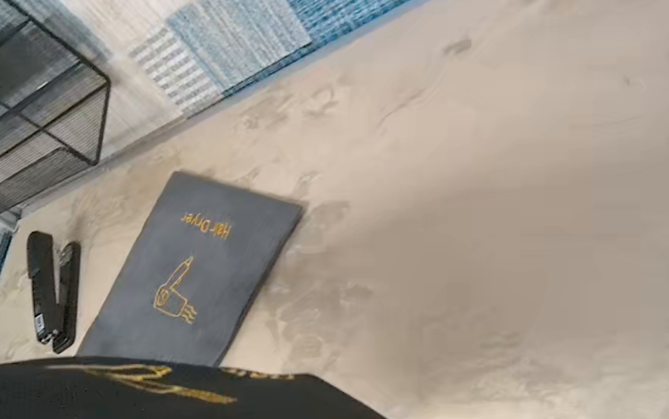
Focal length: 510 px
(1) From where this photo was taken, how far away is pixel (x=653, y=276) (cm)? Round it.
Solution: Approximately 33 centimetres.
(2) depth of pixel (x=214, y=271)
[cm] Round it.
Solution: It's 49 centimetres away.
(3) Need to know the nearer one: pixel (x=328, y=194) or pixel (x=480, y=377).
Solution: Pixel (x=480, y=377) sits closer.
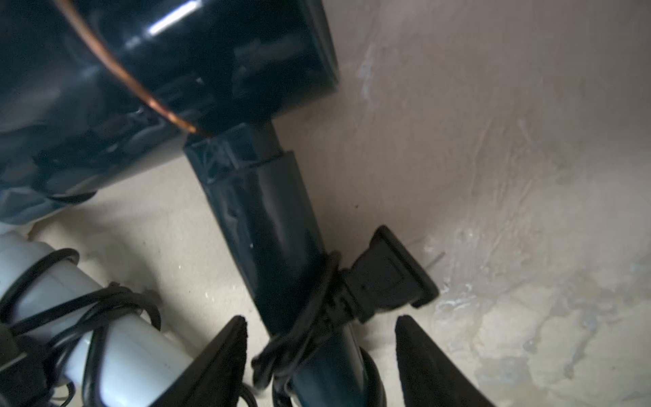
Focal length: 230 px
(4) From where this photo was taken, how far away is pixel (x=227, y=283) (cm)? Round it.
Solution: Approximately 14 centimetres.
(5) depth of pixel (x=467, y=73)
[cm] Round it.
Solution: It's 9 centimetres away.
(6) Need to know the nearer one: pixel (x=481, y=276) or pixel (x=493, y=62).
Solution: Pixel (x=493, y=62) sits closer.
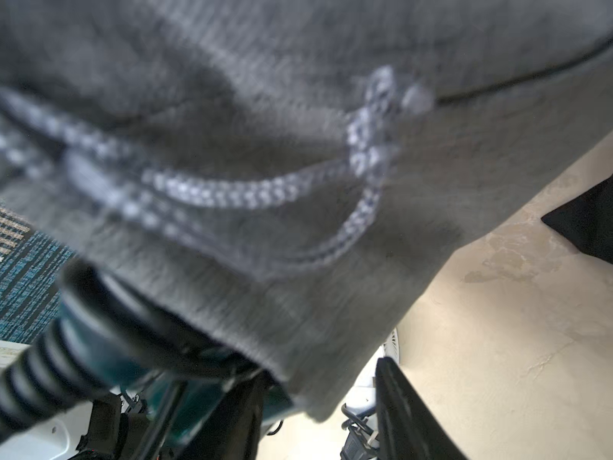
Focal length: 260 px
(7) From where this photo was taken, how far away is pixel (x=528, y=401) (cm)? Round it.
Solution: Approximately 23 centimetres.
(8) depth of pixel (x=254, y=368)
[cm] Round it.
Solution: It's 7 centimetres away.
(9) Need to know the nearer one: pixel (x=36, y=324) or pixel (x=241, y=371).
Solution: Pixel (x=241, y=371) sits closer.
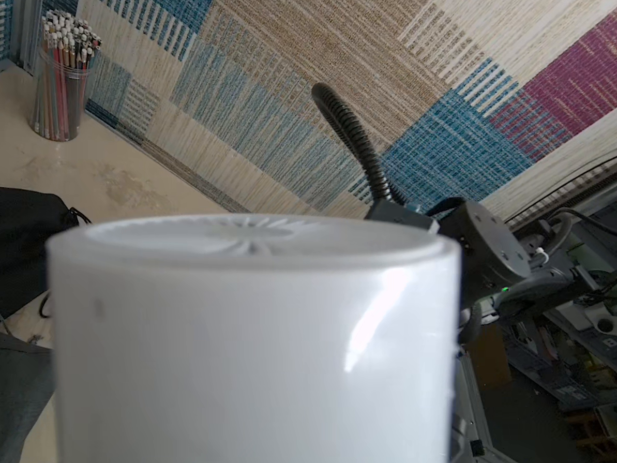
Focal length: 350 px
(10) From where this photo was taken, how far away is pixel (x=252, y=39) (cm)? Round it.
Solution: Approximately 59 centimetres.
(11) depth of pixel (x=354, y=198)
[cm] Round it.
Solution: It's 76 centimetres away.
